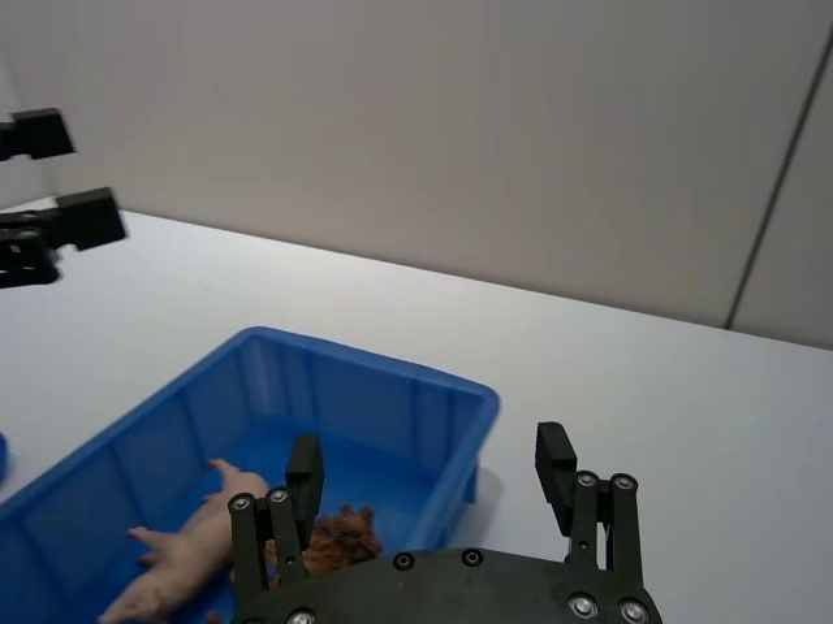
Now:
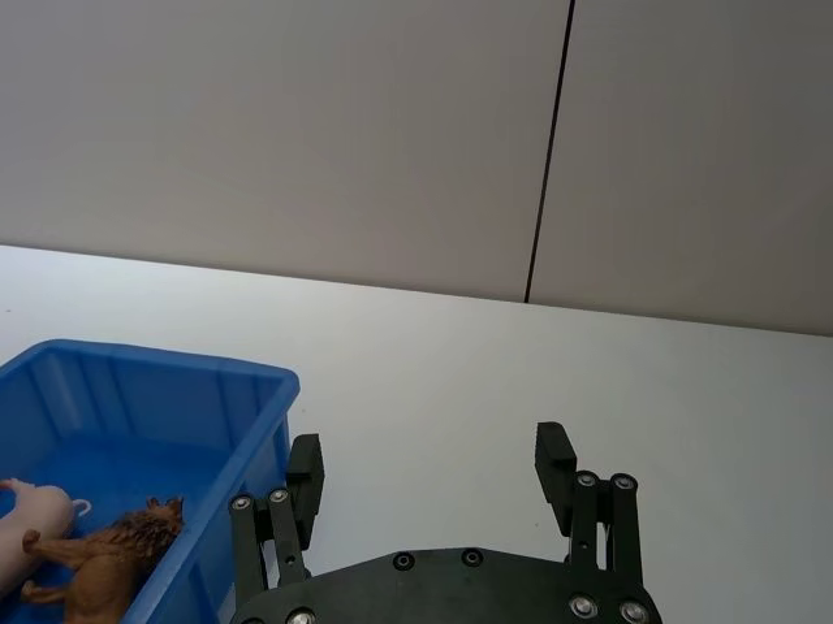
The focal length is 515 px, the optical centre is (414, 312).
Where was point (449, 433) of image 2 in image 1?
[648, 476]
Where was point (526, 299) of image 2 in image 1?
[728, 325]
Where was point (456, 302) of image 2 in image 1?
[644, 321]
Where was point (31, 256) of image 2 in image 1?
[224, 238]
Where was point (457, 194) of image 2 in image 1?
[662, 201]
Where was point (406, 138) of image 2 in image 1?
[610, 137]
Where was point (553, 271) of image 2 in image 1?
[770, 296]
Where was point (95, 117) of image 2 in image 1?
[293, 110]
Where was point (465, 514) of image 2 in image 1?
[675, 579]
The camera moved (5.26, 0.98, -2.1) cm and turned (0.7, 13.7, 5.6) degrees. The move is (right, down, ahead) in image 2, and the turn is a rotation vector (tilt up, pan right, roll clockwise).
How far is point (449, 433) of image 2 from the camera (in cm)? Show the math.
In image 1: (648, 476)
Lens distortion: small
Corrected for the turn = (648, 476) rotated by (-0.7, -13.7, -5.6) degrees = (526, 454)
Disparity in x = 526 − 449 = 77 px
Pixels from centre = 526 − 414 = 112 px
Depth = (focal length × move right − pixels from centre × move ahead) / disparity = (515 × 5.26 − 112 × (-2.1)) / 77 = (2708.9 − (-235.2)) / 77 = 2944.1 / 77 = 38.2 cm
